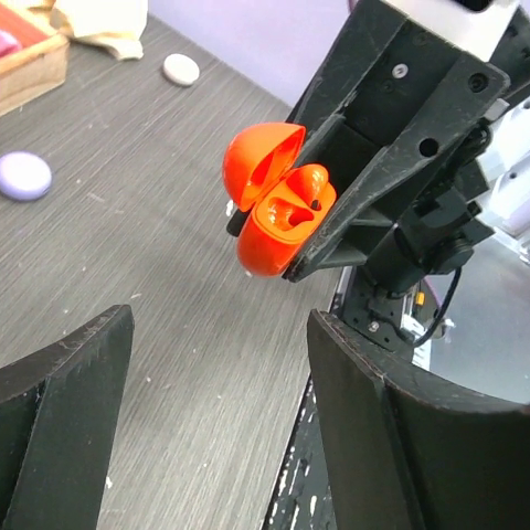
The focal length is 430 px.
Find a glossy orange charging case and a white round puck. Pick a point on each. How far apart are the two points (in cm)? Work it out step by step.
Glossy orange charging case: pixel (288, 199), depth: about 15.0 cm
White round puck: pixel (181, 71), depth: about 58.6 cm
Difference in the image plane: about 25.5 cm
Depth difference = 58.6 - 15.0 = 43.6 cm
Total distance = sqrt(difference in the image plane^2 + depth difference^2) = sqrt(25.5^2 + 43.6^2) = 50.5 cm
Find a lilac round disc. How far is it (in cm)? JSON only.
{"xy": [21, 173], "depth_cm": 37.9}
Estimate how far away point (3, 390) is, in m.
0.076
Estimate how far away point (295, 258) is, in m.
0.156
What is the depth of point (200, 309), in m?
0.400
